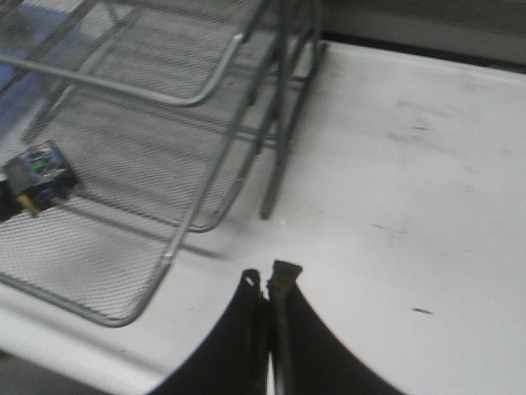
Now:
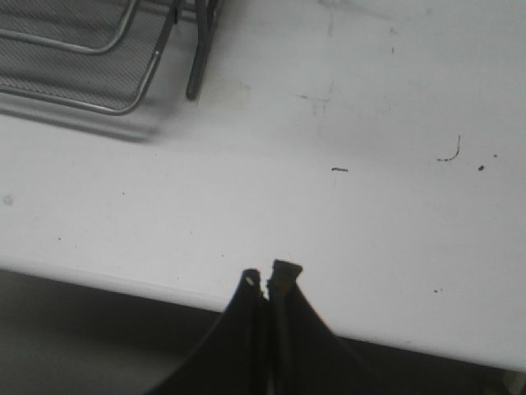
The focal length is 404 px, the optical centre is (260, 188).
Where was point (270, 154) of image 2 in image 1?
[342, 283]
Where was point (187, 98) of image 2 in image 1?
[261, 217]
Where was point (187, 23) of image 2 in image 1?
[266, 148]
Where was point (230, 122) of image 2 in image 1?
[302, 245]
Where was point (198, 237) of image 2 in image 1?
hidden
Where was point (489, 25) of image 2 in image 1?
out of view
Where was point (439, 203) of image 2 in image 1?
out of view
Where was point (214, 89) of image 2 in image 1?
[287, 210]
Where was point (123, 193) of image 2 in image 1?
[190, 310]
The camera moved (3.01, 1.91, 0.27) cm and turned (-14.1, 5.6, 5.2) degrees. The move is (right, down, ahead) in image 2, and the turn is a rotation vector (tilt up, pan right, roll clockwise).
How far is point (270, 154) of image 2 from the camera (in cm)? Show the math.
In image 1: (342, 283)
Lens distortion: small
Without the rotation = (342, 283) rotated by (14.1, -5.6, -5.2) degrees = (303, 176)
Shift in x = 303 - 270 = 33 px
Pixels from centre = 303 - 260 = 43 px
Depth = (focal length × move right - pixels from centre × move ahead) / shift = (404 × 3.01 - 43 × 0.27) / 33 = (1216.04 - 11.61) / 33 = 1204.43 / 33 = 36.5 cm
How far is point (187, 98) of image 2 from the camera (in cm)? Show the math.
In image 1: (261, 217)
Lens distortion: small
Without the rotation = (261, 217) rotated by (14.1, -5.6, -5.2) degrees = (219, 118)
Shift in x = 219 - 187 = 32 px
Pixels from centre = 219 - 260 = -41 px
Depth = (focal length × move right - pixels from centre × move ahead) / shift = (404 × 3.01 - (-41) × 0.27) / 32 = (1216.04 - (-11.07)) / 32 = 1227.11 / 32 = 38.3 cm
